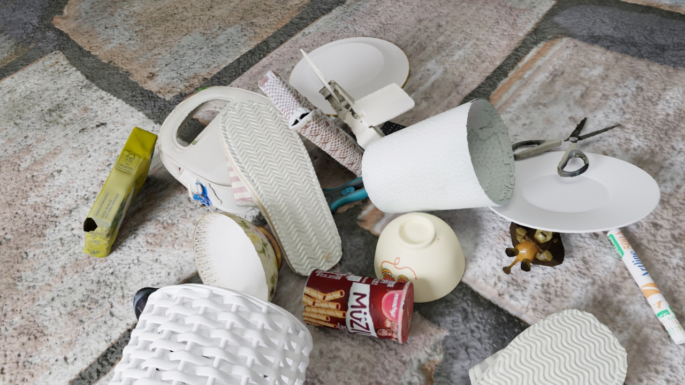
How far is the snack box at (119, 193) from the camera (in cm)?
74.9
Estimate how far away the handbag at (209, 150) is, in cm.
77.8
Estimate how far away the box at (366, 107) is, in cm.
71.9
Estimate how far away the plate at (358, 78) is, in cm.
91.5
